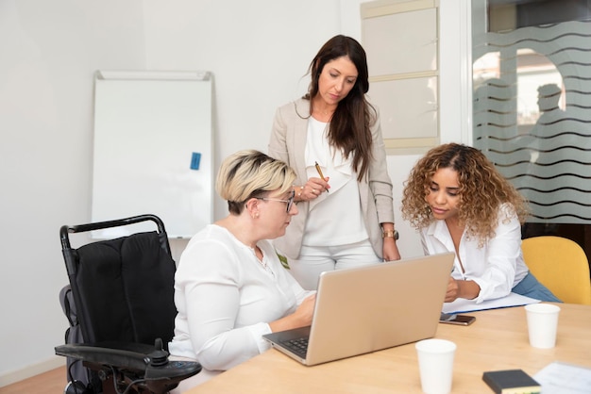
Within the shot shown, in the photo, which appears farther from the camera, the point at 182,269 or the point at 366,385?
the point at 182,269

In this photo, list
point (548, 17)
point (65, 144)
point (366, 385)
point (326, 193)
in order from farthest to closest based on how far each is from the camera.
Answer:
point (65, 144) > point (548, 17) > point (326, 193) > point (366, 385)

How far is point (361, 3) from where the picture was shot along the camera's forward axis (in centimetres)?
349

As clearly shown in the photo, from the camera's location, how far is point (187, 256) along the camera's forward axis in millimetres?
1531

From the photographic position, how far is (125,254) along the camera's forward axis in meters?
1.79

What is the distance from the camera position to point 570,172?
3037 mm

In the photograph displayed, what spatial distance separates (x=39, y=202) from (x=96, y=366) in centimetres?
225

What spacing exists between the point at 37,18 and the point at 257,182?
95.9 inches

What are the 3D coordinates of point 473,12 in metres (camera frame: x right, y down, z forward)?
(0.94, -0.98, 3.24)

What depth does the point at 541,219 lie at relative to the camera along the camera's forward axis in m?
3.13

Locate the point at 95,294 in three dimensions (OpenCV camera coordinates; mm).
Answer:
(-542, 265, 1660)

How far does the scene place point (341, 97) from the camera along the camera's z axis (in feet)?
7.39

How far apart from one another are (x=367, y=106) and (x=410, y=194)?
0.39 metres

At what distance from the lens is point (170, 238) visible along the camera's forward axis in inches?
156

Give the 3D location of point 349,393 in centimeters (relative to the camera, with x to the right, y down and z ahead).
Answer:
(10, 36, 111)

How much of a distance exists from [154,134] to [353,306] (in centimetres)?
283

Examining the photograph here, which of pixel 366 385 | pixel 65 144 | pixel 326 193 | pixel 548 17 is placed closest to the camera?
pixel 366 385

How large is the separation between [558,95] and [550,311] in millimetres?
2055

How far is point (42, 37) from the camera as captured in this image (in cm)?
346

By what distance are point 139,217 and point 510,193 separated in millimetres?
1251

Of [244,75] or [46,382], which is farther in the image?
[244,75]

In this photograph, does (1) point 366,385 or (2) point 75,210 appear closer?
(1) point 366,385

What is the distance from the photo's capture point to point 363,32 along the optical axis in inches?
138
